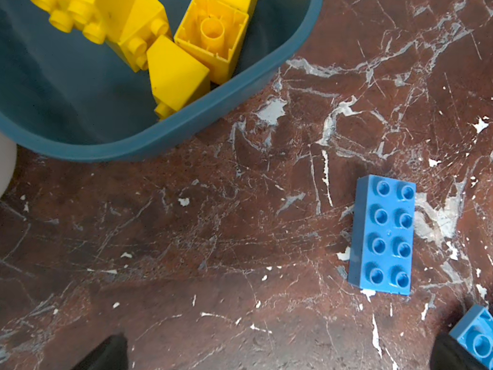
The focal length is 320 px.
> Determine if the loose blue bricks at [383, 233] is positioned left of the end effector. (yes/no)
no
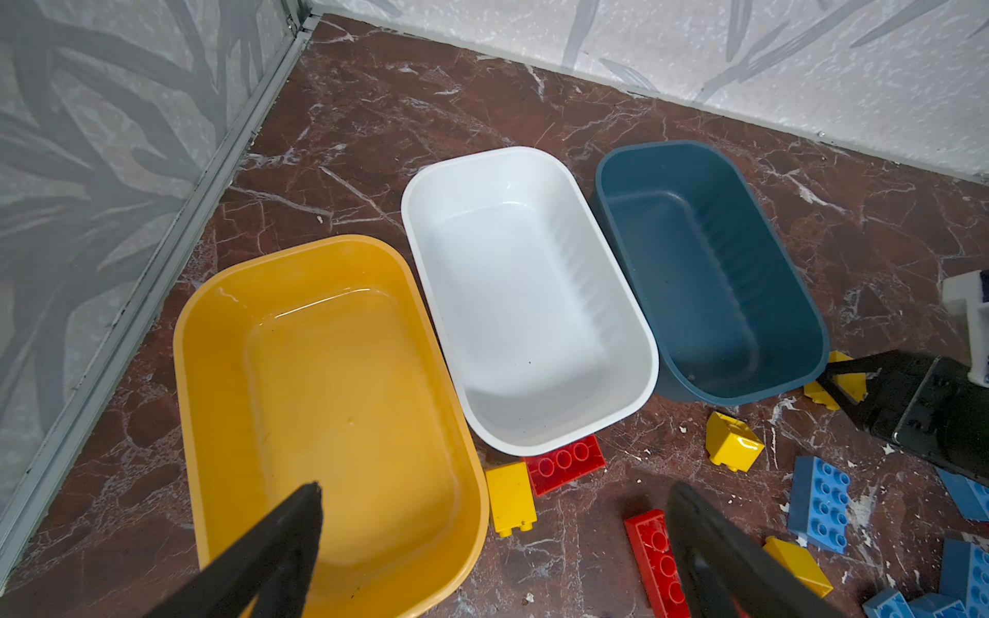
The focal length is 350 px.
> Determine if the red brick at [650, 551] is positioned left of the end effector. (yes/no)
no
